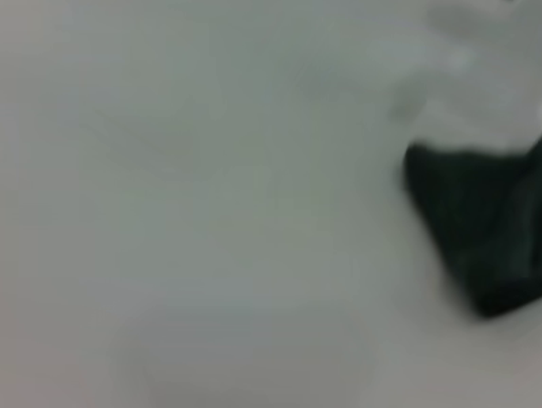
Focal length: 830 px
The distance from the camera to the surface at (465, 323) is 37.5 centimeters.
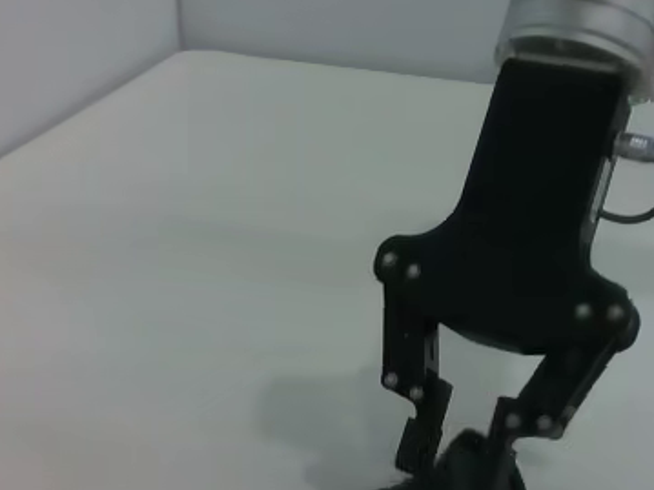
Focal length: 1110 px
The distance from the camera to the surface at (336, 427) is 47.2 centimeters.
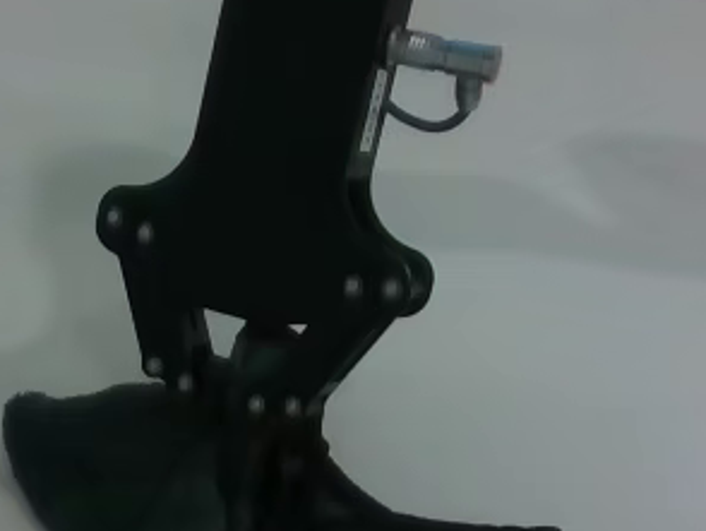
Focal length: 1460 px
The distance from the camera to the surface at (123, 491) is 39.4 centimeters.
